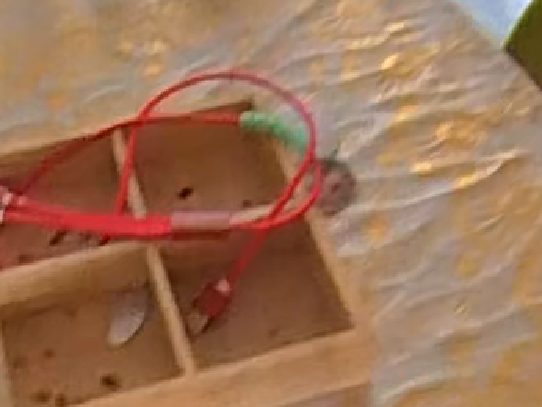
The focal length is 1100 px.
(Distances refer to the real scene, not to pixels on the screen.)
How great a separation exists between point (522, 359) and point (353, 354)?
110 millimetres

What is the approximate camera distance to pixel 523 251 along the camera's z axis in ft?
2.276

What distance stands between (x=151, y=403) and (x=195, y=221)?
0.115m

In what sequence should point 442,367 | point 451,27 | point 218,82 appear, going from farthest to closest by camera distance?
point 451,27 > point 218,82 > point 442,367

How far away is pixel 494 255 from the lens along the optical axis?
0.690 m

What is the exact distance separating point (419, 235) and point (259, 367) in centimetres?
16.6

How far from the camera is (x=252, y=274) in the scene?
671 millimetres

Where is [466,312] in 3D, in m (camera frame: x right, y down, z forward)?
(0.116, 0.064, 0.663)

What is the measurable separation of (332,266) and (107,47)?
0.843 ft

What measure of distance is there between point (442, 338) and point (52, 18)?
1.290 feet

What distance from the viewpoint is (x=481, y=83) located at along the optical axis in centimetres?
79.1

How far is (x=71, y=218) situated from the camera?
653mm

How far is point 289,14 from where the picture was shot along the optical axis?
83.4 centimetres

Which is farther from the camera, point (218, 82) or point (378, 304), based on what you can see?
point (218, 82)

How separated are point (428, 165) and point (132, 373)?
0.809 ft

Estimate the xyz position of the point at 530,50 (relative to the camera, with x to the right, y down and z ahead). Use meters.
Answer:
(0.223, -0.131, 0.950)

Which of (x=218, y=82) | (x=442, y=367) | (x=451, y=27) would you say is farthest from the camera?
(x=451, y=27)

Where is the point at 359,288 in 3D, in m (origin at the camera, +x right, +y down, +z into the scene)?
(0.054, 0.052, 0.678)

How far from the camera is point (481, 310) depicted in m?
0.665

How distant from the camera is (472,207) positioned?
0.719m

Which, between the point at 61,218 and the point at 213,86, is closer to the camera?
the point at 61,218

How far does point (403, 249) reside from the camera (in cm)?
69.7
